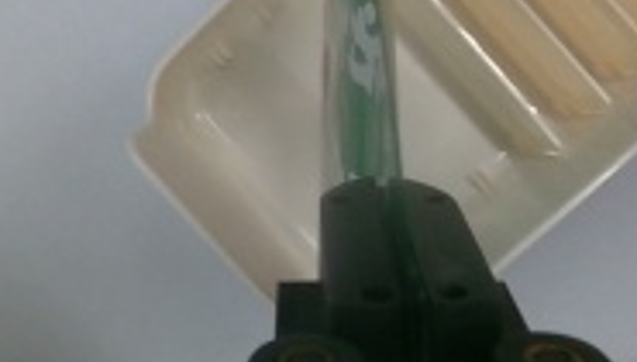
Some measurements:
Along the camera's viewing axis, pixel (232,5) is 30.7 centimeters out.
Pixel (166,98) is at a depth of 32.1 centimeters.
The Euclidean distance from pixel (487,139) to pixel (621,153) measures 9.1 centimeters.
